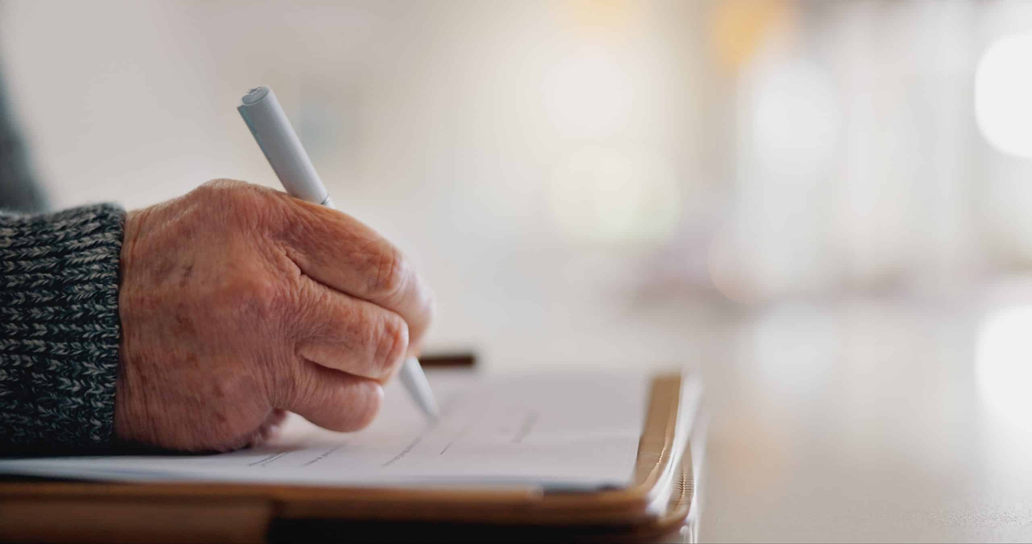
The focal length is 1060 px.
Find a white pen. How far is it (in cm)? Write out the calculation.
Pixel: (314, 192)
Opposite edges: (252, 90), (435, 418)
Span in the image = √((435 - 252)² + (418 - 90)²) = 376 px
Actual span ≈ 13.2 cm
Depth = focal length × actual span / span in the image = 1060 × 13.2 / 376 = 37.2 cm
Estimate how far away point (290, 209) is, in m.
0.373
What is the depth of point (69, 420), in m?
0.354
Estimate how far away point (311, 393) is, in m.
0.383
